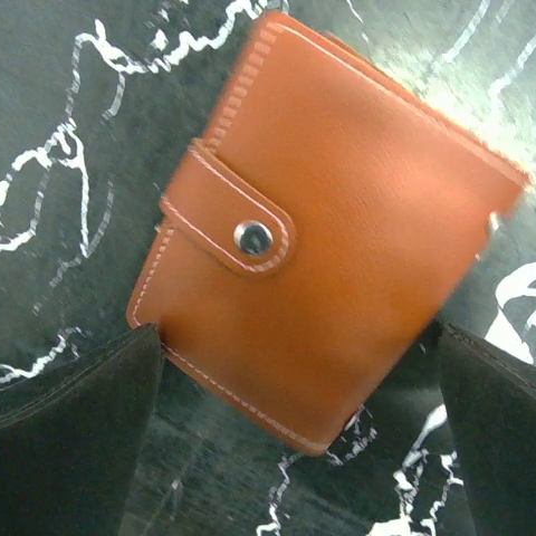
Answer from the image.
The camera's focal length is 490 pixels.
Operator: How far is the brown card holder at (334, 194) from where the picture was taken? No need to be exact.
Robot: Around 12 cm.
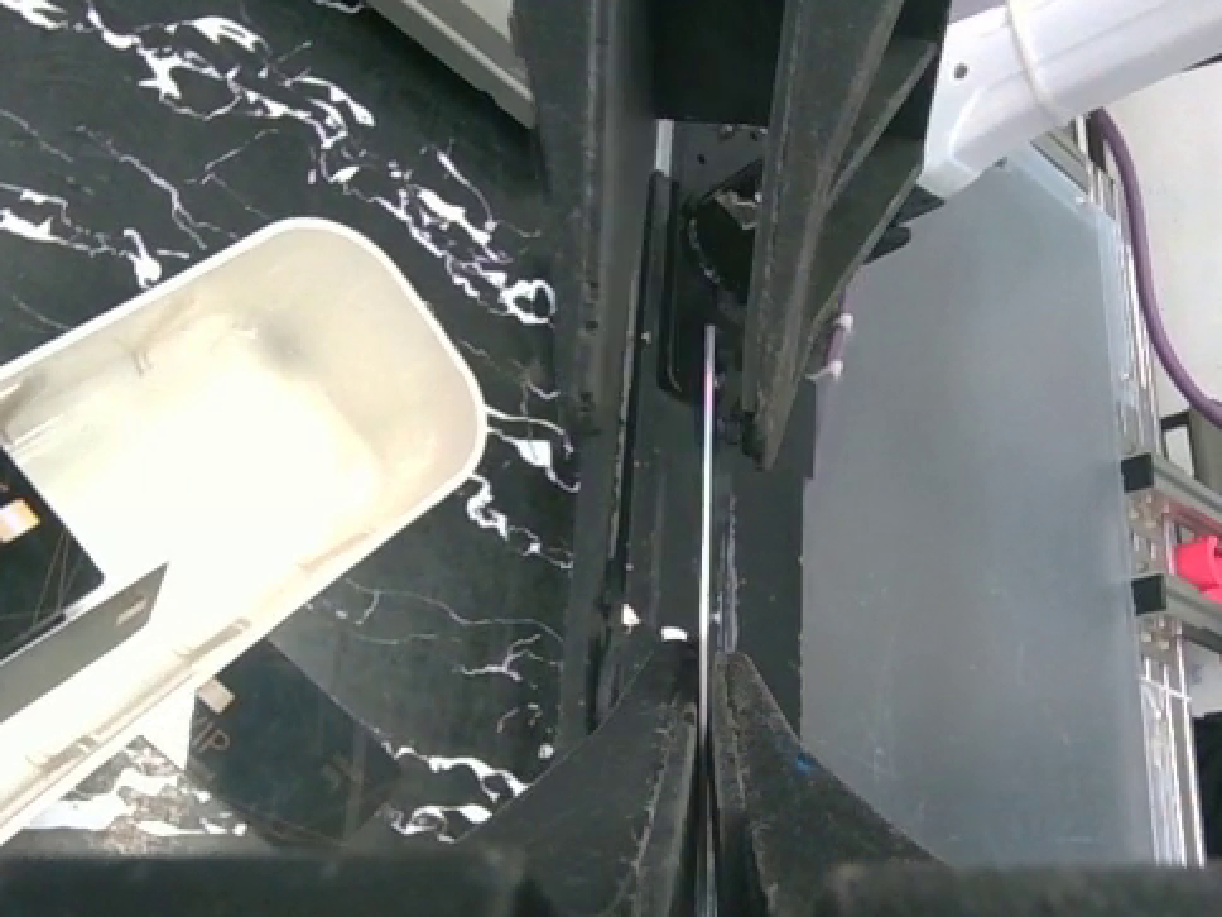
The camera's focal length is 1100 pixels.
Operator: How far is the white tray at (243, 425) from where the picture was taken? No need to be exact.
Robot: Around 41 cm.
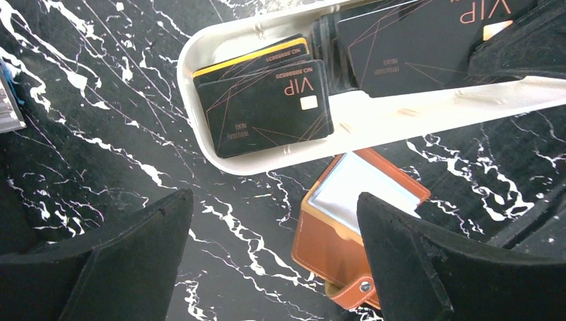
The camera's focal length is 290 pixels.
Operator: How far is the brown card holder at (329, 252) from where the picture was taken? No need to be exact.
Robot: Around 28 cm.
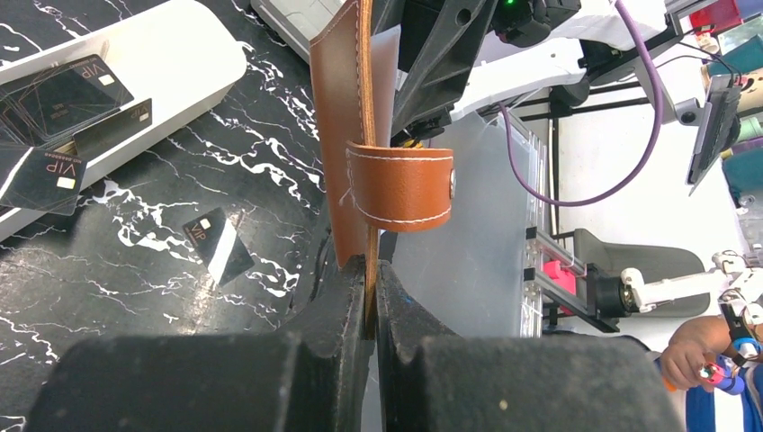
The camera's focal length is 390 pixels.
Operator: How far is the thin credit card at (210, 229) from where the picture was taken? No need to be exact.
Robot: Around 47 cm.
